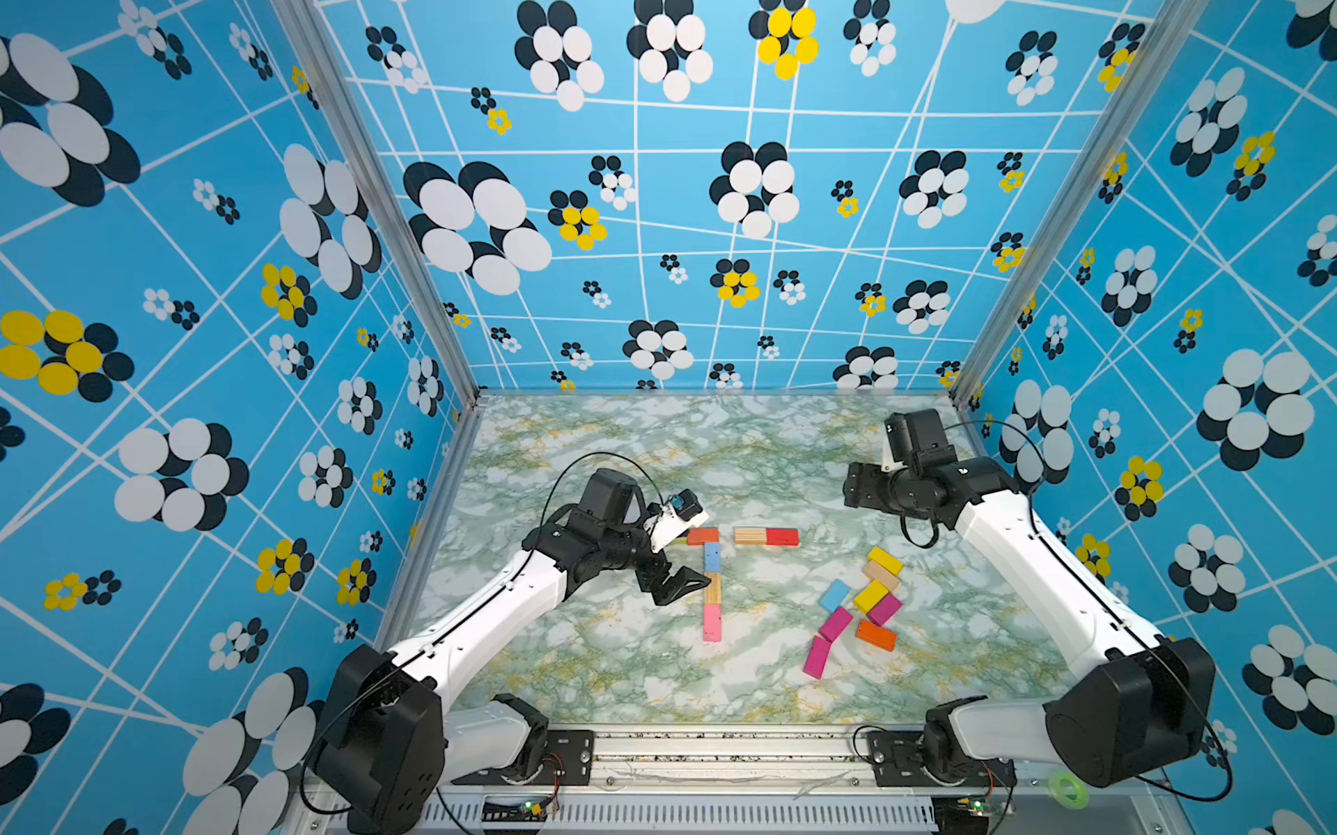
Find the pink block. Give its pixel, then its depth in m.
(712, 614), 0.885 m
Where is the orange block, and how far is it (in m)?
(865, 630), 0.879 m
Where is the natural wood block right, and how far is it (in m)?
(884, 577), 0.920 m
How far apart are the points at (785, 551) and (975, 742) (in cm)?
41.6
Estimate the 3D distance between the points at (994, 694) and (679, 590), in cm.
53.8
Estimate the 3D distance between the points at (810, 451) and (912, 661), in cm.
45.0
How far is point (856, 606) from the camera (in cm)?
89.4
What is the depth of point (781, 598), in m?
0.91
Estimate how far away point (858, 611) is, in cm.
89.0
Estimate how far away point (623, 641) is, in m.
0.87
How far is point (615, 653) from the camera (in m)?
0.85
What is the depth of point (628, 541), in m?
0.69
